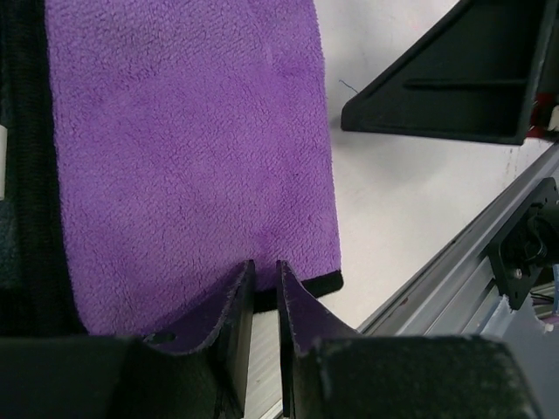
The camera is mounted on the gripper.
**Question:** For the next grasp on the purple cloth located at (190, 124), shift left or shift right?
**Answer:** Left for the purple cloth located at (190, 124).

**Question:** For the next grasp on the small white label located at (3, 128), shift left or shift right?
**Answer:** Left for the small white label located at (3, 128).

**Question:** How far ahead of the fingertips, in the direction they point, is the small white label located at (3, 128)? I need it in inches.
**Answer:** Looks like 0.3 in.

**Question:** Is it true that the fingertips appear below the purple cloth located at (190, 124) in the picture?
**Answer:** Yes.

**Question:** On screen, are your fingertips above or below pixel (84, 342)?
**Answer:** In the picture, the fingertips are above pixel (84, 342).

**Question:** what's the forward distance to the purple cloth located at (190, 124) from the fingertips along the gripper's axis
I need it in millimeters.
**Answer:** Looks like 34 mm.

